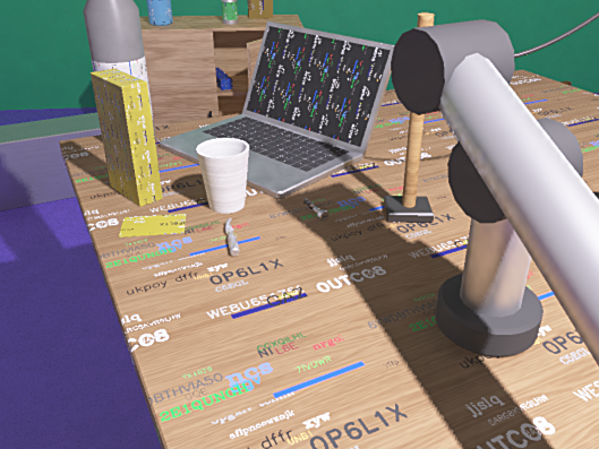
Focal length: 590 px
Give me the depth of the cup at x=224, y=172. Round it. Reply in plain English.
Looks like 81 centimetres.
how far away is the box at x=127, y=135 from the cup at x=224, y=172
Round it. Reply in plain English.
Estimated: 14 centimetres.
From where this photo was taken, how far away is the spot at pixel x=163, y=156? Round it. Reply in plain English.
The spot at pixel x=163, y=156 sits about 103 centimetres away.
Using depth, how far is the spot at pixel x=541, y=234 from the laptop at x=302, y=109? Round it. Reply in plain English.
Straight line: 73 centimetres.
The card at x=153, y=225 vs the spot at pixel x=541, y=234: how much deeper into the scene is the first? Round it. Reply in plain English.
Roughly 41 centimetres farther from the camera.
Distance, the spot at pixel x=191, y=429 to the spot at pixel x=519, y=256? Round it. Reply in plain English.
The distance is about 34 centimetres.
